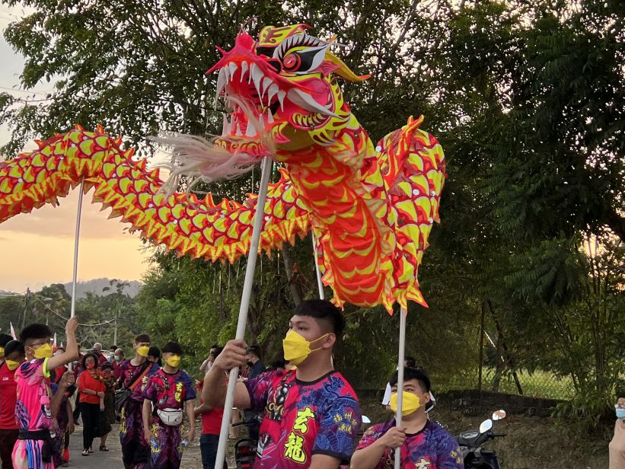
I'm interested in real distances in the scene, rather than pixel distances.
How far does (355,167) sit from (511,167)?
4265mm

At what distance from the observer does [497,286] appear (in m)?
11.7

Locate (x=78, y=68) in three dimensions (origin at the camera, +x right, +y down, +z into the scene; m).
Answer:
(-3.84, -2.73, 14.04)

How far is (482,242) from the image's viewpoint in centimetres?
1195

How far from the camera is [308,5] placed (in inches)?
513

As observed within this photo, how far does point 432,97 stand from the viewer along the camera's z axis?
1383 centimetres

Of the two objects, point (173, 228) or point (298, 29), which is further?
point (173, 228)

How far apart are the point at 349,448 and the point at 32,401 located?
3.23 meters

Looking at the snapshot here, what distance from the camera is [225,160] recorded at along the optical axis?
408 centimetres

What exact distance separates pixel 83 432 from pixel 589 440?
28.7 ft

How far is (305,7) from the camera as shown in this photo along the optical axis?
13112mm

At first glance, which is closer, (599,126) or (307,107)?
(307,107)

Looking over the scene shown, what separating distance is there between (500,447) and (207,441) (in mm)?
3714

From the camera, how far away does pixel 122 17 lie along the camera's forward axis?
13473 millimetres

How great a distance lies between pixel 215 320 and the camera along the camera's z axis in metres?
20.8

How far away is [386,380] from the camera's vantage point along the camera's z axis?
16.5 metres

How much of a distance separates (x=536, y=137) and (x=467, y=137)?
190 cm

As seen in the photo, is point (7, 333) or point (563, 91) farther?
point (7, 333)

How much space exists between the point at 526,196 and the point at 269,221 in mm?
3276

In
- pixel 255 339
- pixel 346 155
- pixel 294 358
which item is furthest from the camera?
pixel 255 339

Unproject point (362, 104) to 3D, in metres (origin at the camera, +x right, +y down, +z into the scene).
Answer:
(0.73, -1.94, 13.19)

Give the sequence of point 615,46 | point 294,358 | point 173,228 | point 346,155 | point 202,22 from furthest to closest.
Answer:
point 202,22 > point 615,46 > point 173,228 > point 346,155 > point 294,358

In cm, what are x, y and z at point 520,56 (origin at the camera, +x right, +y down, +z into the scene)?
(197, -170, 860)
